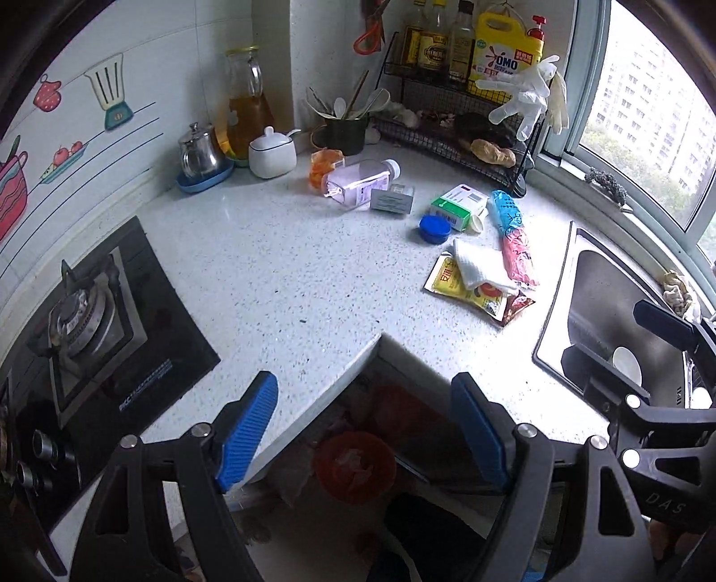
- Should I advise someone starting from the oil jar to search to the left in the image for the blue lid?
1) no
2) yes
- 1) no
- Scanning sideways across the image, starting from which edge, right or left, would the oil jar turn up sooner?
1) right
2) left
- 2) left
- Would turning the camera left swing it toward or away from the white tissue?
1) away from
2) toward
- 1) away from
